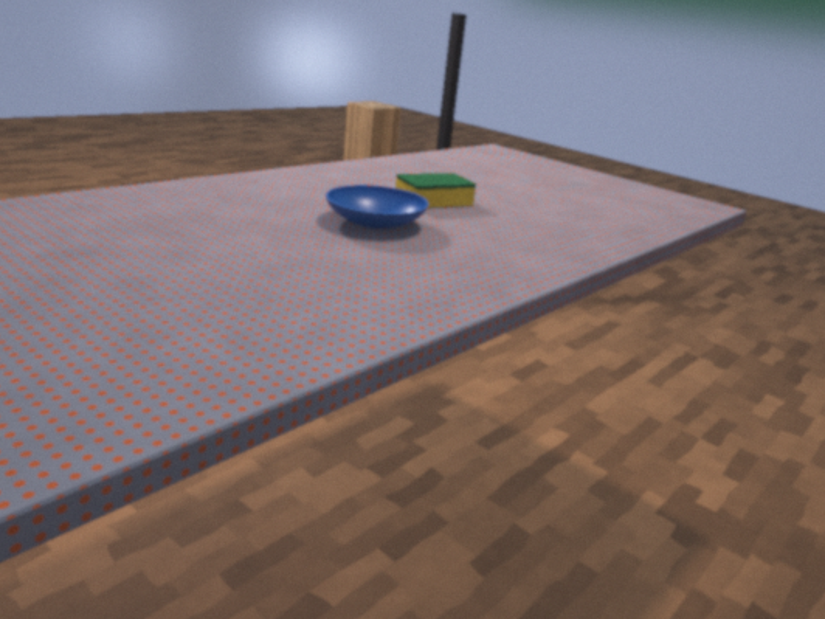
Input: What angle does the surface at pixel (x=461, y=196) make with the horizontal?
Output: About 89°
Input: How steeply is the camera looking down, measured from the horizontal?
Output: About 24°
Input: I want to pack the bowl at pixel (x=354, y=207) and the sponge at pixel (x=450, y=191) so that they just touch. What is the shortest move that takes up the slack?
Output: About 33 mm
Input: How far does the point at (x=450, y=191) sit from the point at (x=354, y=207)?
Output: About 160 mm
